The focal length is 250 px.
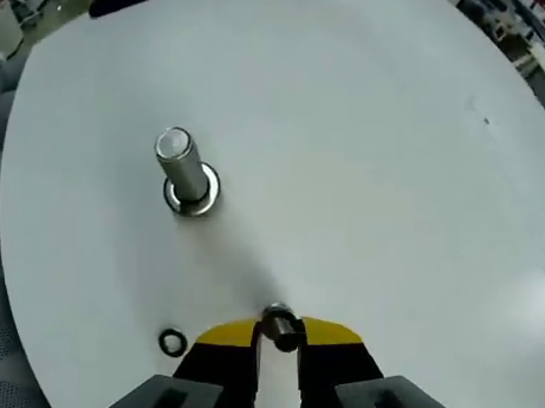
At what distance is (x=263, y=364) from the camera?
0.130m

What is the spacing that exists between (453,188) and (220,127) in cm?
21.3

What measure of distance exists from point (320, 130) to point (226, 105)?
0.078 metres

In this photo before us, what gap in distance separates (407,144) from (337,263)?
5.04 inches

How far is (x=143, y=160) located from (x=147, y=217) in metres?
0.044

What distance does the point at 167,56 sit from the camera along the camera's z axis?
20.5 cm

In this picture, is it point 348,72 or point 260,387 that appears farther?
point 348,72

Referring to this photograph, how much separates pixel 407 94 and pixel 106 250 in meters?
0.309

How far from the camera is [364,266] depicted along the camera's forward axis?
0.157 m

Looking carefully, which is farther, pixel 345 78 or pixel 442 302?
pixel 345 78

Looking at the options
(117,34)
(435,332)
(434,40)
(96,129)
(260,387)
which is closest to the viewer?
(260,387)

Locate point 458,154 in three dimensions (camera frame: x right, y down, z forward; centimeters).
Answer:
(19.5, -5.3, 20.6)

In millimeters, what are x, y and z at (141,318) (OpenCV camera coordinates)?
(-82, 72, 130)

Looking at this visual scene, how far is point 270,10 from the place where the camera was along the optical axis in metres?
0.252

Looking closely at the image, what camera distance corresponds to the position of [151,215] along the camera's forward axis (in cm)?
15.2

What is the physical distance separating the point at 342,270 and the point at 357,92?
0.163 m

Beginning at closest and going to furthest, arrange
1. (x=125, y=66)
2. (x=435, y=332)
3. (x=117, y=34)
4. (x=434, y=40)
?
1. (x=435, y=332)
2. (x=125, y=66)
3. (x=117, y=34)
4. (x=434, y=40)

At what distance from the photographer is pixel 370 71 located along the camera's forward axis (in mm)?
227

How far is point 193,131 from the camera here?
0.580ft

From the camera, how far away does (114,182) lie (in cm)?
15.7

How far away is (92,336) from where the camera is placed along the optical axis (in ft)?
0.390

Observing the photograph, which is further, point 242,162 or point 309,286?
point 242,162

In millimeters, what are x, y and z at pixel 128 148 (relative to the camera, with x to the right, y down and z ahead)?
(-111, -44, 167)
